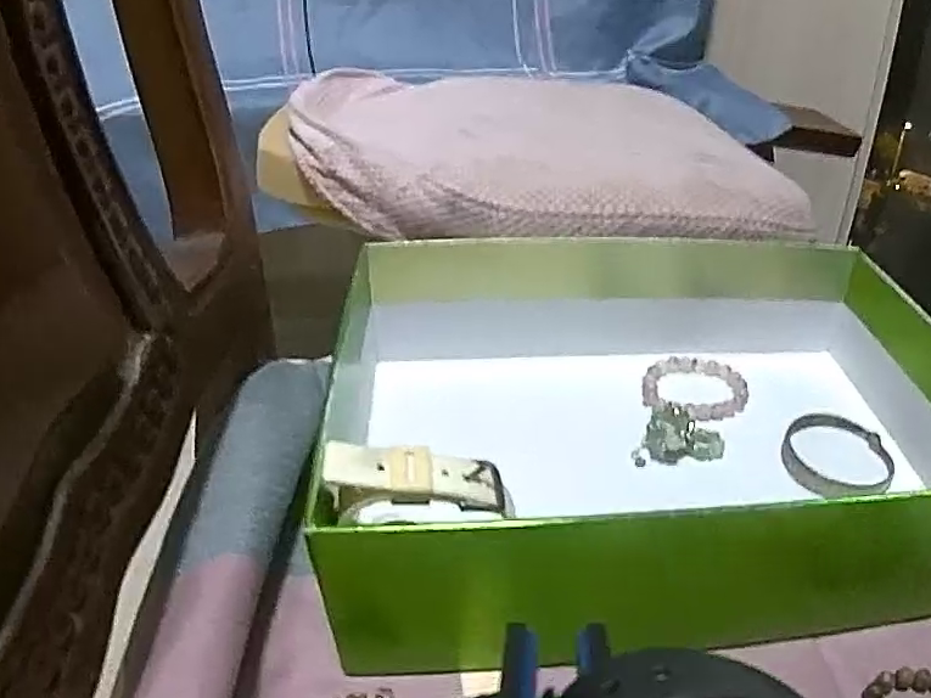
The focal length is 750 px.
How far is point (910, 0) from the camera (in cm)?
97.1
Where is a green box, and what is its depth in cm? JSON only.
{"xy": [418, 601], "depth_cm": 22.5}
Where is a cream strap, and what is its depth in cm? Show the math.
Location: (364, 474)
Edge pixels: (323, 481), (505, 492)
Apparent size = sqrt((505 - 323)**2 + (492 - 481)**2) = 182 px
Physical size ~ 6.0 cm
Depth = focal length * physical size / apparent size = 750 * 6.0 / 182 = 24.7 cm
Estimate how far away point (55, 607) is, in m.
0.156
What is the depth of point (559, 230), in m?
0.427
